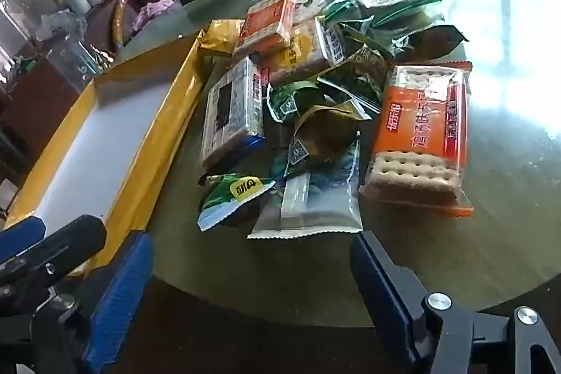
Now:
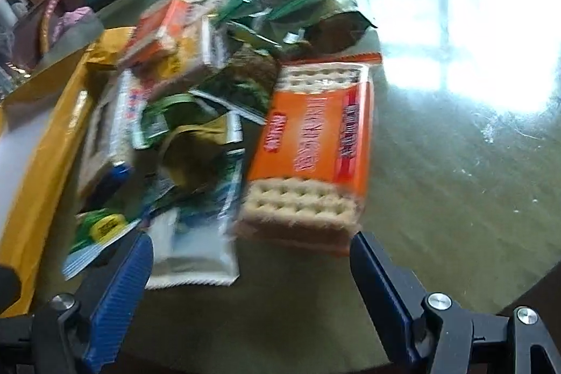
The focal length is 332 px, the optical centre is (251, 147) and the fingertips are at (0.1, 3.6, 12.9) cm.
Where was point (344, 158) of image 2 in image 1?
[450, 139]
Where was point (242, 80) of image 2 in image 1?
[361, 74]
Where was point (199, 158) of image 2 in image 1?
[332, 133]
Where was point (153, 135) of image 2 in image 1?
[286, 112]
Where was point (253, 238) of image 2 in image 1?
[376, 198]
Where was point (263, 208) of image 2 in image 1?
[389, 173]
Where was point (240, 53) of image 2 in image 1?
[360, 51]
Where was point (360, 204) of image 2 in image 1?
[462, 174]
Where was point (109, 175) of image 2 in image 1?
[241, 145]
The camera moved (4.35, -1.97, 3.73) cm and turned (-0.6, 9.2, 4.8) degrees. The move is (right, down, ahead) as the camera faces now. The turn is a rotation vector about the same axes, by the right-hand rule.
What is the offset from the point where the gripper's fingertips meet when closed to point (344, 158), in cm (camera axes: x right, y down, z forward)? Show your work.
Same point in image 1: (450, 139)
Lens distortion: too large to triangulate
Estimated depth ≈ 14.8 cm
Right of the camera ≈ 4.3 cm
Down from the camera ≈ 0.5 cm
From the fingertips = (right, down, depth) - fingertips = (4.3, 0.5, 14.8) - (0.1, 3.6, 12.9) = (4.2, -3.1, 1.9) cm
Between the fingers? no
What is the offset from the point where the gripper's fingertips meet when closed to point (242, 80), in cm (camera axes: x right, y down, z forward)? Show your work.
Same point in image 1: (361, 74)
Lens distortion: too large to triangulate
Estimated depth ≈ 20.6 cm
Right of the camera = (x - centre x) × depth / focal length = (242 - 251) × 20.6 / 332 = -0.6 cm
Down from the camera = (y - centre y) × depth / focal length = (80 - 147) × 20.6 / 332 = -4.2 cm
From the fingertips = (right, down, depth) - fingertips = (-0.6, -4.2, 20.6) - (0.1, 3.6, 12.9) = (-0.7, -7.8, 7.7) cm
Between the fingers? no
